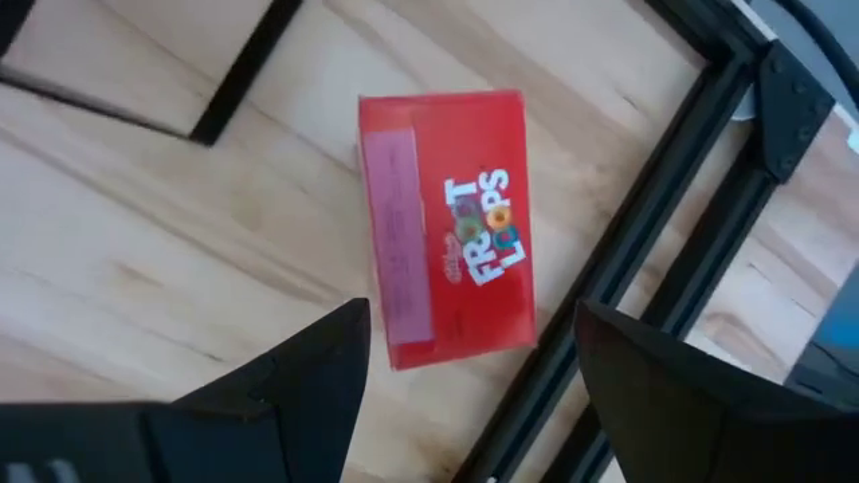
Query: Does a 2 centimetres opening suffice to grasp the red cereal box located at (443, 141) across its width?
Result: no
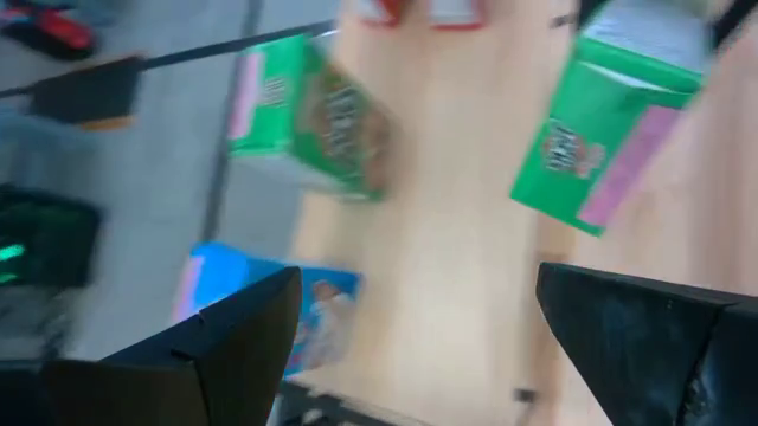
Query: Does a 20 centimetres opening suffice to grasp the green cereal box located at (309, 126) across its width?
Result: yes
